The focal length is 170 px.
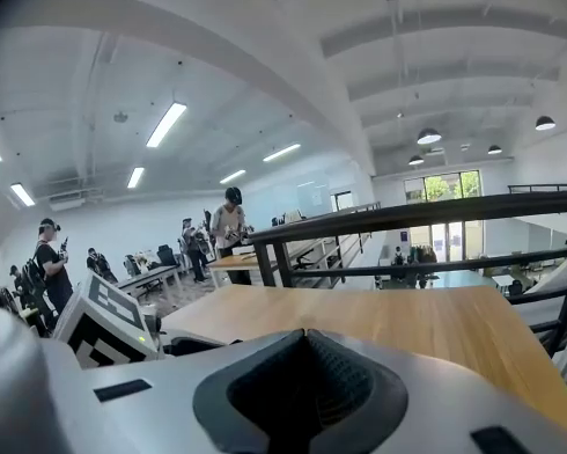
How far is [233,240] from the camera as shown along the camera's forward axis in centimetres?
232.0

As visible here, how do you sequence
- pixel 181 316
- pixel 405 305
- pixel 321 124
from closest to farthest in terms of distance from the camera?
pixel 405 305
pixel 181 316
pixel 321 124

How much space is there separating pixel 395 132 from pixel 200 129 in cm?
614.0

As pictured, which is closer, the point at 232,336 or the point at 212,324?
the point at 232,336

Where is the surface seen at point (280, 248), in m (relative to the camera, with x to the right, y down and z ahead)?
(-0.016, 0.108, 0.881)

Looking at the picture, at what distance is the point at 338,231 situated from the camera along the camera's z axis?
67.3 cm

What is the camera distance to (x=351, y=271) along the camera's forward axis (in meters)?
0.69

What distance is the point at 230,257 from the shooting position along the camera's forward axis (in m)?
2.01

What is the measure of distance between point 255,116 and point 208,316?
4963mm

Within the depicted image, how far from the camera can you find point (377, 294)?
0.49m

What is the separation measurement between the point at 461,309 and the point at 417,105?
584.3cm

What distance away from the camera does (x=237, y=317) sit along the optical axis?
56.5 cm

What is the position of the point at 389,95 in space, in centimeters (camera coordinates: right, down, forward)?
(249.0, -335.5, 338.3)

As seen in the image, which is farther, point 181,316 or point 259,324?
point 181,316

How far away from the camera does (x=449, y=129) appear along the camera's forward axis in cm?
397.4

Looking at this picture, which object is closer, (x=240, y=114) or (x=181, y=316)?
(x=181, y=316)

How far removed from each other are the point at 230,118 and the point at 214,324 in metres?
4.89

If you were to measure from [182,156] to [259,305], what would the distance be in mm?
6222

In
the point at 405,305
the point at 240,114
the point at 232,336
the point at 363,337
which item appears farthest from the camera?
the point at 240,114

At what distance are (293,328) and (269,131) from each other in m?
5.89

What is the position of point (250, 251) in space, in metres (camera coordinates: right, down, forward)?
(-0.381, 0.281, 1.993)

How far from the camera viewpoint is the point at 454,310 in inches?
11.28

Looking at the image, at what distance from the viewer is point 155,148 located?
4291 mm
